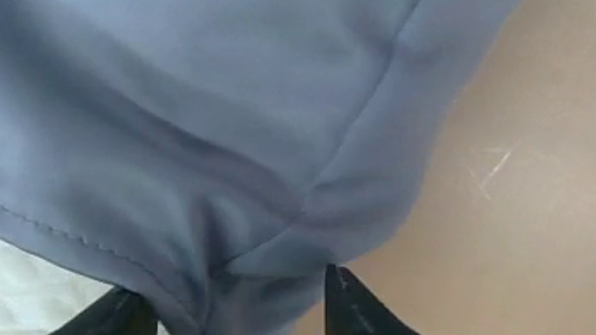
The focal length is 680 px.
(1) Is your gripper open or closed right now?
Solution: It is open, with its two fingers spread apart.
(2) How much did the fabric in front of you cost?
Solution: Can't tell from the photo
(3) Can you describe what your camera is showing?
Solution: A piece of smooth grey-blue fabric with stitched seams lies across a plain tan surface, with a bit of something white at the lower left and two dark gripper fingers at the bottom edge.
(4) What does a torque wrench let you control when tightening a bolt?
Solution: How much torque is applied
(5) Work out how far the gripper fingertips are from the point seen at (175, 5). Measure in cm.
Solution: 7
